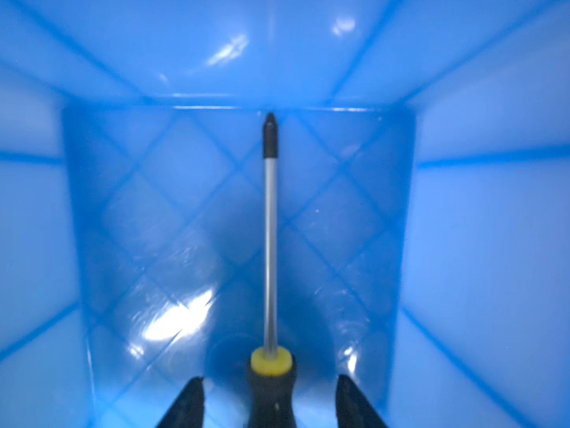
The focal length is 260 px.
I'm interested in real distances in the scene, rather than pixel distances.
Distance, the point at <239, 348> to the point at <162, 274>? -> Estimated: 4.1 cm.
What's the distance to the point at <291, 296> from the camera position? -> Its depth is about 10.1 cm.
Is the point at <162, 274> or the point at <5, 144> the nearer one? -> That would be the point at <5, 144>.
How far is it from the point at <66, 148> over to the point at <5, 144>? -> Around 1.9 cm, point to point.
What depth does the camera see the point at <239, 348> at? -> That's 10.3 cm.
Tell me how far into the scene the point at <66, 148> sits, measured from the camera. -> I'd say 8.7 cm.
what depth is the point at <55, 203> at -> It's roughly 8.4 cm from the lens.
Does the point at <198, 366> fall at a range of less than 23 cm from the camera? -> yes
